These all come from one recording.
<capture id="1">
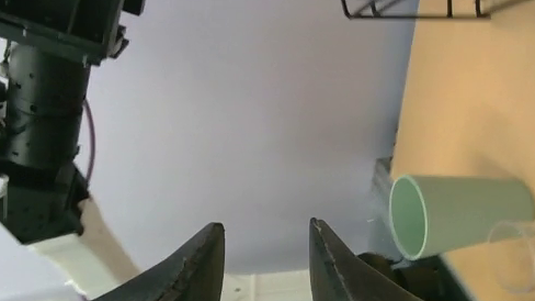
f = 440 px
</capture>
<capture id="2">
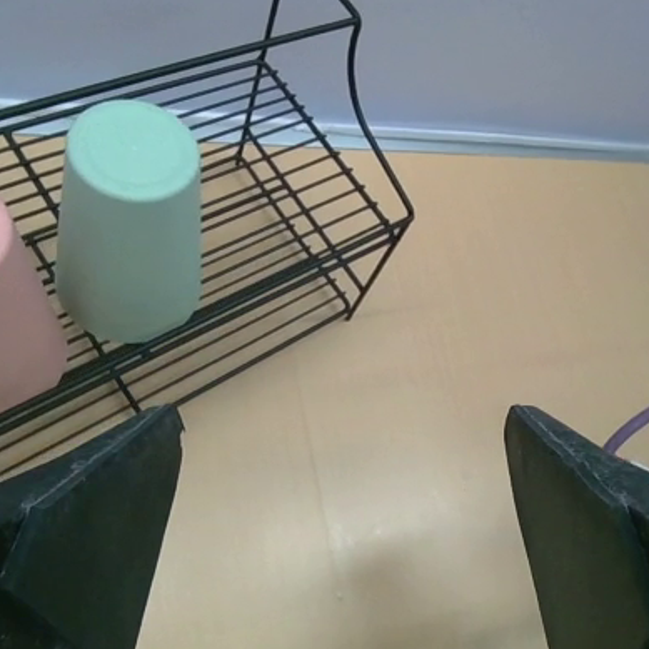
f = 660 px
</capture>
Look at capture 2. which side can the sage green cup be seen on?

left

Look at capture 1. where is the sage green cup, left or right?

right

